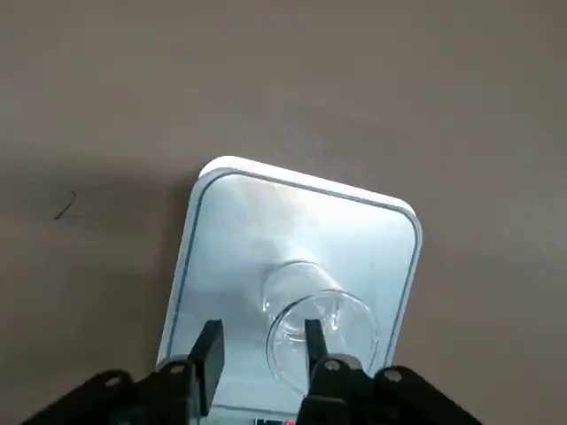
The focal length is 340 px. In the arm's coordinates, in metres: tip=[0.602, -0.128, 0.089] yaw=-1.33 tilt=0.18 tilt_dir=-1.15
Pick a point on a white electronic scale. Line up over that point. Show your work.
White electronic scale: pixel (301, 231)
Going straight down, the gripper lands at: (256, 302)
Gap right in the image ≈ 0.027 m
Gap up in the image ≈ 0.041 m
Image right, in the arm's axes = (cos(yaw), sin(yaw)) = (cos(-1.33), sin(-1.33)) = (0.238, -0.971)
Image up, in the arm's axes = (-sin(yaw), cos(yaw)) = (0.971, 0.238)
Move = gap right × image right + gap up × image up = 0.027 × (0.238, -0.971) + 0.041 × (0.971, 0.238) = (0.046, -0.016) m
Target = tip + move = (0.602, -0.128) + (0.046, -0.016) = (0.648, -0.144) m
Distance to move = √(0.046² + (-0.016)²) = 0.049 m
Lined up before the move (within 0.02 m)? 0.049 ≥ 0.02, so no
